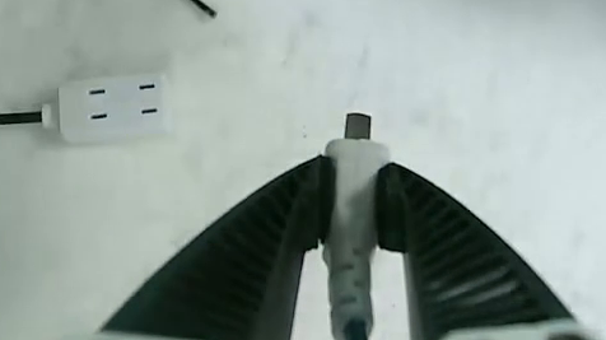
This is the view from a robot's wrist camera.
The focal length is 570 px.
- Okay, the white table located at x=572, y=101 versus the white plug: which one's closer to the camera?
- Between the white plug and the white table, the nearer to the camera turns out to be the white plug.
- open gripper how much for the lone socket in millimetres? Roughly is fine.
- The lone socket measures 30mm across.
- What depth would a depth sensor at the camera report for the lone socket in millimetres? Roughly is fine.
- The camera is separated from the lone socket by 273mm.
